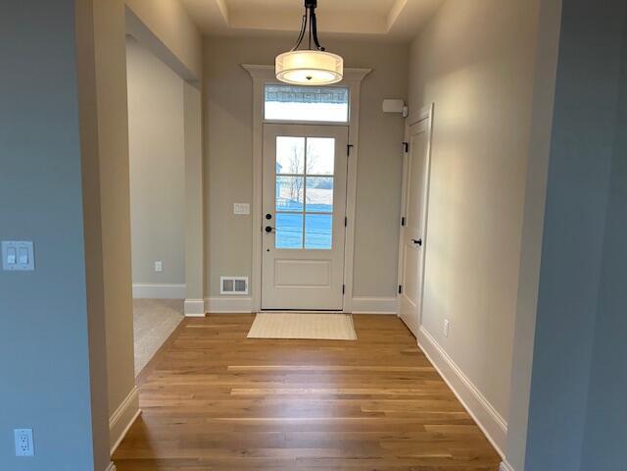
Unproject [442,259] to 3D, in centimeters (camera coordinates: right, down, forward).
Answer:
(103, 19, 330)

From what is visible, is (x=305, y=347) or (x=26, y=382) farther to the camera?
(x=305, y=347)

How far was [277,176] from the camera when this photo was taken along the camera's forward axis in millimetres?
4492

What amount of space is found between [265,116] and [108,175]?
2540mm

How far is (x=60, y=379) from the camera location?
5.56ft

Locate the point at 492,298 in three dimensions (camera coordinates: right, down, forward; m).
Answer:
(1.06, 0.37, 2.45)

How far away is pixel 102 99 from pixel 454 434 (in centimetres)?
267

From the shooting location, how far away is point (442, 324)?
3.27 meters

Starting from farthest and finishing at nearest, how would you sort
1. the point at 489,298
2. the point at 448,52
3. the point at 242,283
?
the point at 242,283 > the point at 448,52 > the point at 489,298

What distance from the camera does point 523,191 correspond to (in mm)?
2098

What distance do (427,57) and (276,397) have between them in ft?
10.4

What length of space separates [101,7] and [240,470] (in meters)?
2.40

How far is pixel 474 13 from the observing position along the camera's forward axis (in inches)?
109

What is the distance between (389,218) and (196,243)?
2127mm

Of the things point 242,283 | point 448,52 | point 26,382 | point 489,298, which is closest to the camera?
point 26,382

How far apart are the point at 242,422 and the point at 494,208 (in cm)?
197

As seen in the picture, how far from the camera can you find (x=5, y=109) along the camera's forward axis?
157cm

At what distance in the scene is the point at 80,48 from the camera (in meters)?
1.59

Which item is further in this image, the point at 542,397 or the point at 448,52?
the point at 448,52

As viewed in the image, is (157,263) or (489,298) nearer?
(489,298)

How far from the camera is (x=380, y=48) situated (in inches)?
174

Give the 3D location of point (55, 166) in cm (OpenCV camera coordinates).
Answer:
(-99, -27, 159)

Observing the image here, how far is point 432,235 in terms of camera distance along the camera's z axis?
355 cm
